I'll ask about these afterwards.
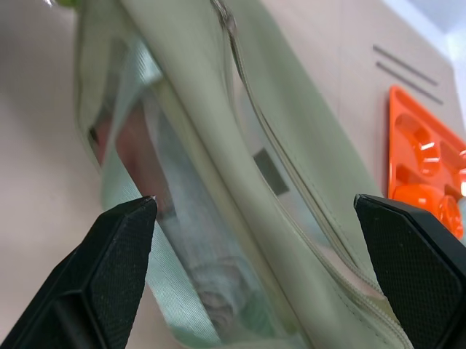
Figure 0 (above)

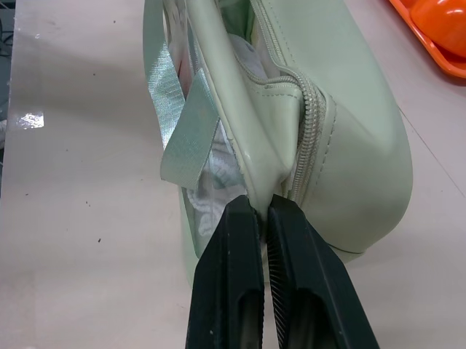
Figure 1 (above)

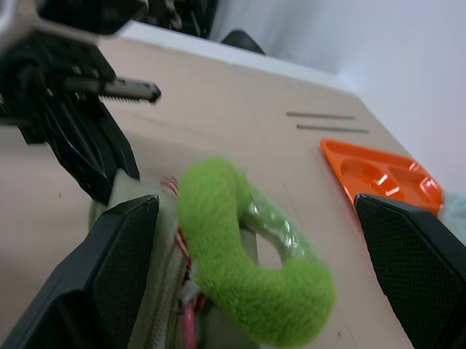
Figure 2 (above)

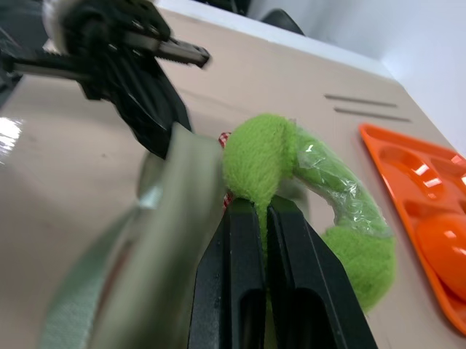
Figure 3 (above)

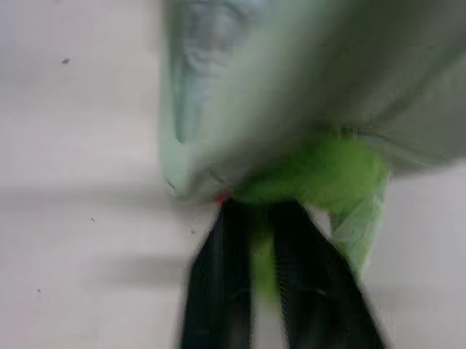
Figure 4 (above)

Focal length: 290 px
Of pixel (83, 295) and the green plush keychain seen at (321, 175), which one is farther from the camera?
pixel (83, 295)
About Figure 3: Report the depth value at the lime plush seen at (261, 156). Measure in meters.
0.094
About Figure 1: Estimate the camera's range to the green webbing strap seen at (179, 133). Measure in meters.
0.133
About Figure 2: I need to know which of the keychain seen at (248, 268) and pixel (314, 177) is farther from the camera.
pixel (314, 177)
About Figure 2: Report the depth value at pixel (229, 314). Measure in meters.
0.084
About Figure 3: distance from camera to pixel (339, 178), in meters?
0.103
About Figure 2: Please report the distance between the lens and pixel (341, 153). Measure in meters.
0.508
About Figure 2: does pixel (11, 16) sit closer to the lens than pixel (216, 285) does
No
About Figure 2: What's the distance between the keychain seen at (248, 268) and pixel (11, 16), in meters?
0.154
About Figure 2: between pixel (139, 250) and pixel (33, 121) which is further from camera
pixel (33, 121)
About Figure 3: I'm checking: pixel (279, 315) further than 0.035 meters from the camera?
Yes
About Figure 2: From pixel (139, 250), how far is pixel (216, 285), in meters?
0.024
